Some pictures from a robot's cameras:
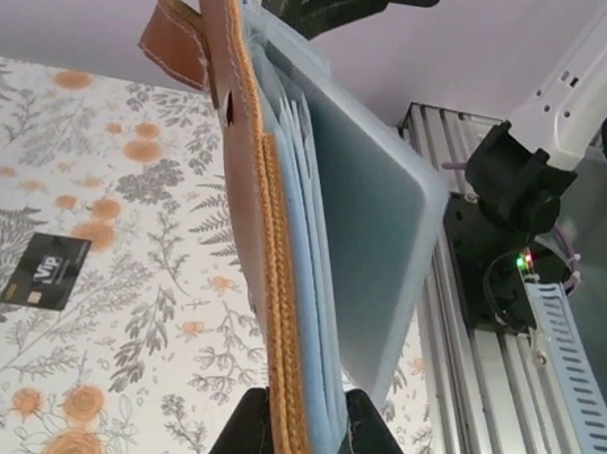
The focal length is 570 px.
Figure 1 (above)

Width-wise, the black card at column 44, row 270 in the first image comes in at 0.057 m.
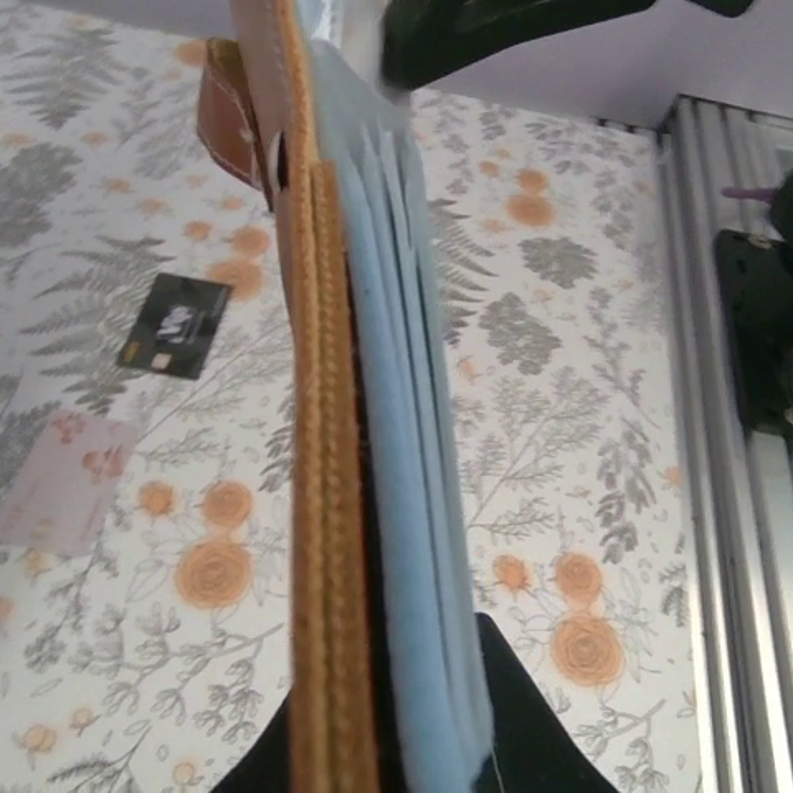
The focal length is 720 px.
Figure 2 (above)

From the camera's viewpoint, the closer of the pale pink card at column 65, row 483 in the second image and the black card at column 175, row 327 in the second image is the pale pink card.
